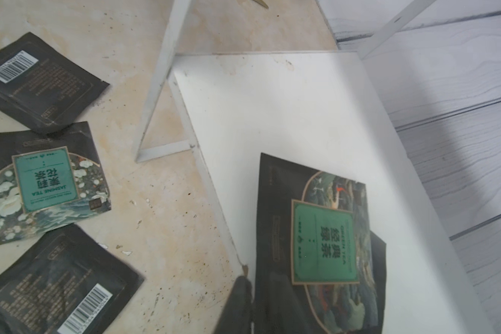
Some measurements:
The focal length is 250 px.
Give the end-effector-frame move to the thin black sachet at <26, 80>, all three parts. -> I'd say 22.7 centimeters left, 2.6 centimeters up and 17.3 centimeters forward.
